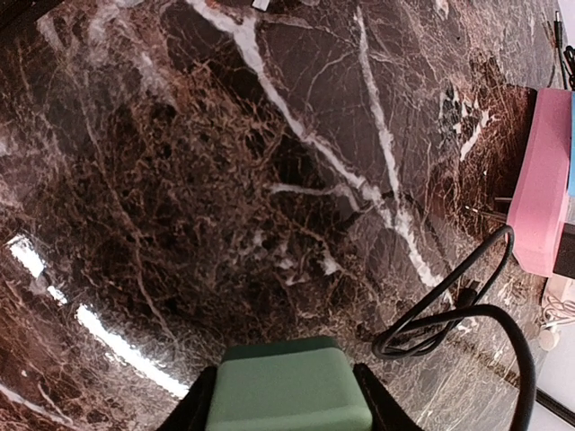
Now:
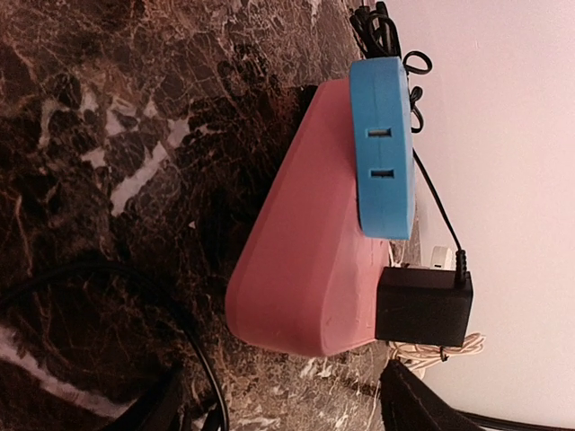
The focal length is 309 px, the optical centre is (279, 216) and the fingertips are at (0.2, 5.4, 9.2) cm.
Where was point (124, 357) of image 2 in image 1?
[445, 244]
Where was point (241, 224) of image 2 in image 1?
[501, 176]
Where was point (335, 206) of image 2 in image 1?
[560, 173]
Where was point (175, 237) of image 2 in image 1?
[478, 178]
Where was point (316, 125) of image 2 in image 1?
[543, 121]
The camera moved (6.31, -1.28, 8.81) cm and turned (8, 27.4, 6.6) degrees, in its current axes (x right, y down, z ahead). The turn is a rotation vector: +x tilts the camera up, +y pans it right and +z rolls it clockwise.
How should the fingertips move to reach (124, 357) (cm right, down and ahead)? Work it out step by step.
Same point in image 1: (445, 244)
Lens distortion: too large to triangulate
Depth ≈ 8.3 cm
Right of the camera ≈ -4.9 cm
Down from the camera ≈ 4.5 cm
From the fingertips = (right, down, depth) - fingertips = (-4.9, 4.5, 8.3) - (0.2, 5.4, 9.2) = (-5.1, -0.9, -0.9) cm
Is that point where the fingertips would close? no
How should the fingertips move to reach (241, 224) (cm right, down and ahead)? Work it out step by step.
Same point in image 1: (501, 176)
Lens distortion: too large to triangulate
Depth ≈ 12.0 cm
Right of the camera = (x - centre x) * depth / focal length = (241 - 279) * 12.0 / 309 = -1.5 cm
Down from the camera = (y - centre y) * depth / focal length = (224 - 216) * 12.0 / 309 = 0.3 cm
From the fingertips = (right, down, depth) - fingertips = (-1.5, 0.3, 12.0) - (0.2, 5.4, 9.2) = (-1.7, -5.1, 2.8) cm
Is that point where the fingertips would close? no
